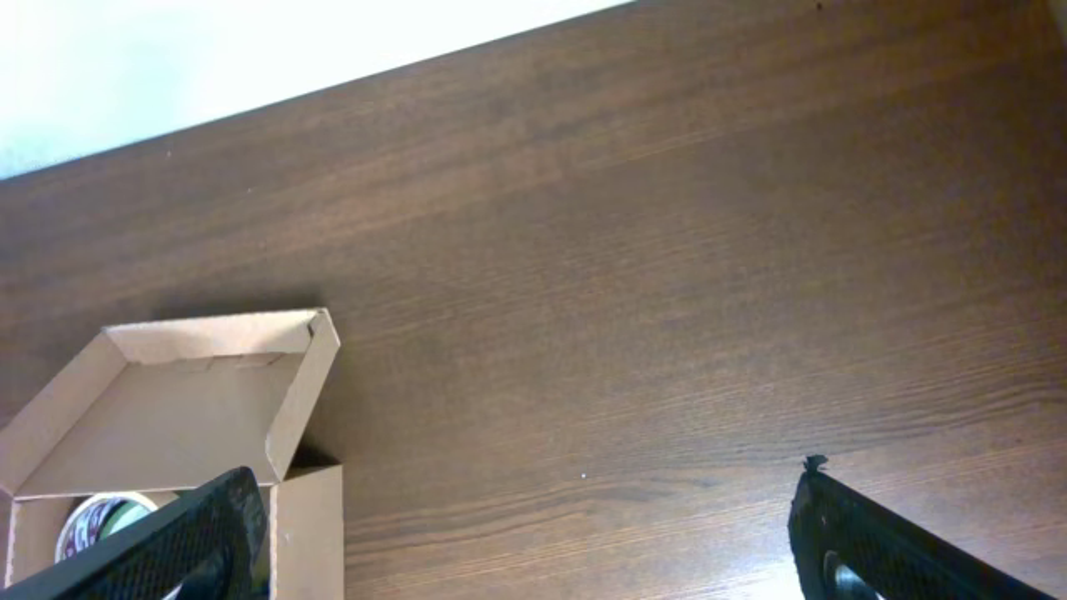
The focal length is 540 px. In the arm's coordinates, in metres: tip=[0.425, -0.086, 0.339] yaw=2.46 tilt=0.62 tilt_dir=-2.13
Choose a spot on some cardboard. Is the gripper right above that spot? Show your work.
Cardboard: pixel (179, 402)
Going straight down, the gripper lands at: (566, 419)
Error right in the image ~ -0.302 m
Error up in the image ~ 0.009 m
Image right, in the arm's axes = (cos(yaw), sin(yaw)) = (cos(2.46), sin(2.46)) = (-0.777, 0.630)
Image up, in the arm's axes = (-sin(yaw), cos(yaw)) = (-0.630, -0.777)
Move = error right * image right + error up * image up = -0.302 * (-0.777, 0.630) + 0.009 * (-0.630, -0.777) = (0.229, -0.197) m
Target = tip + move = (0.425, -0.086) + (0.229, -0.197) = (0.654, -0.283) m
Length of the move = sqrt(0.229**2 + (-0.197)**2) = 0.302 m
Lined up (within 0.02 m)? 0.302 >= 0.02, so no
